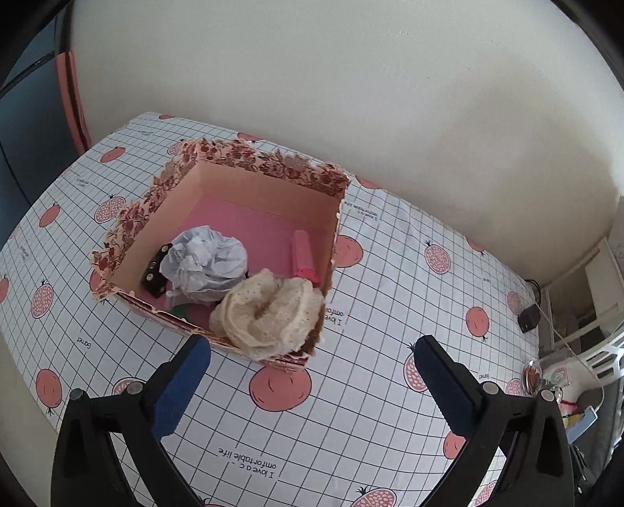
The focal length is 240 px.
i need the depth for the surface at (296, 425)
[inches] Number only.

8.8

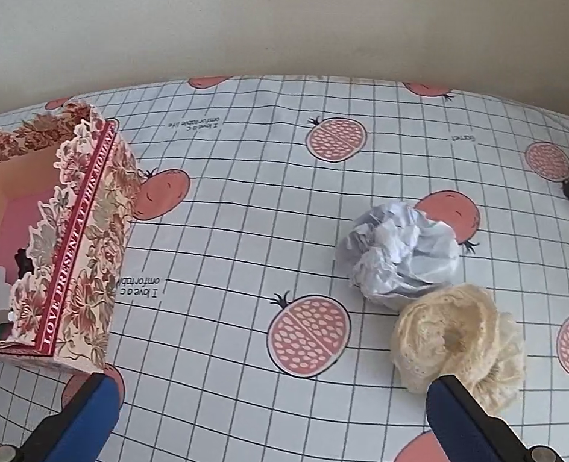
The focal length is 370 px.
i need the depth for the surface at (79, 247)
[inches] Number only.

10.6

